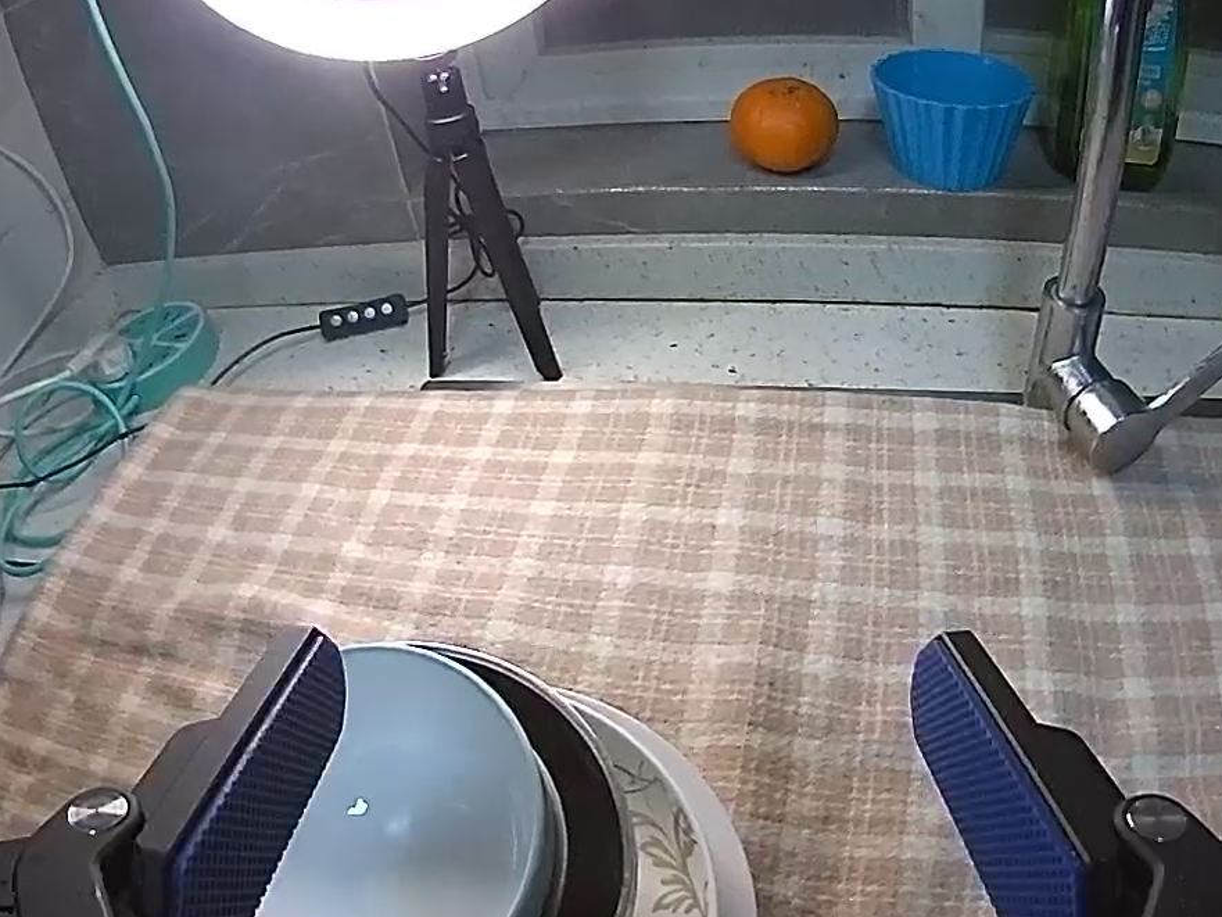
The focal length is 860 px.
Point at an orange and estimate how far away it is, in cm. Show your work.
Pixel: (777, 122)
Edges: (728, 125), (837, 125)
Apparent size = 837 - 728 = 109 px
Actual size ~ 7.4 cm
Depth = focal length * actual size / apparent size = 860 * 7.4 / 109 = 58.4 cm
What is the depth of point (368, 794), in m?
0.21
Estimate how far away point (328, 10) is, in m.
0.41
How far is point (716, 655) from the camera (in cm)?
35.9
